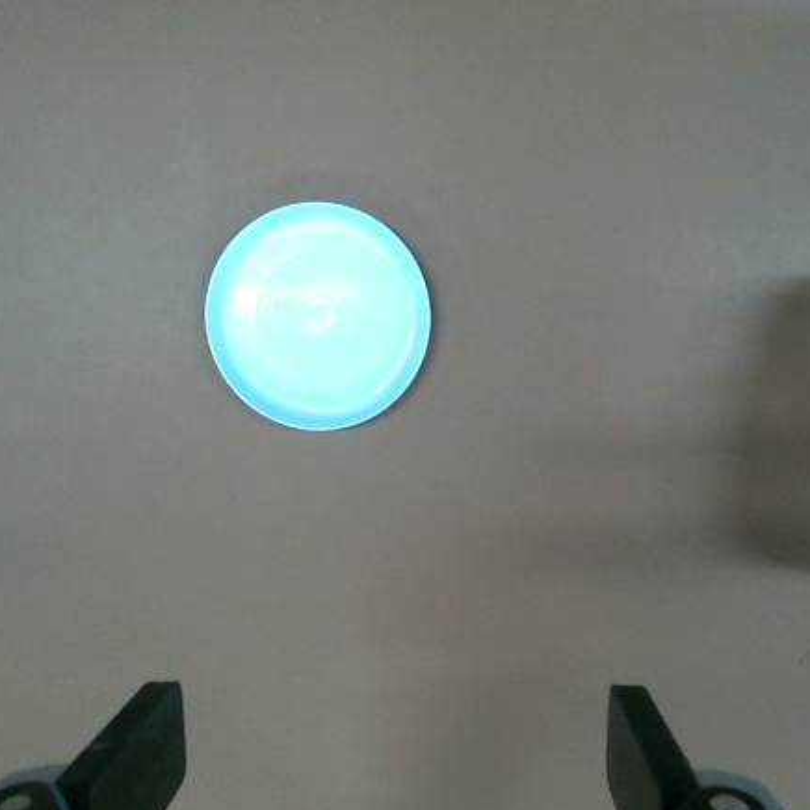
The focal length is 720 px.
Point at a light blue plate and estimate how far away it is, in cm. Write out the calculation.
Position in the image: (316, 307)
Opposite edges: (317, 203), (317, 430)
Span in pixels = 430 - 203 = 227 px
True span ≈ 18.5 cm
Depth = focal length · true span / span in pixels = 720 · 18.5 / 227 = 58.7 cm
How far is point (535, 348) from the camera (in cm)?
61.4
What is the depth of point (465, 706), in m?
0.659
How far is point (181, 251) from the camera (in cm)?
60.0
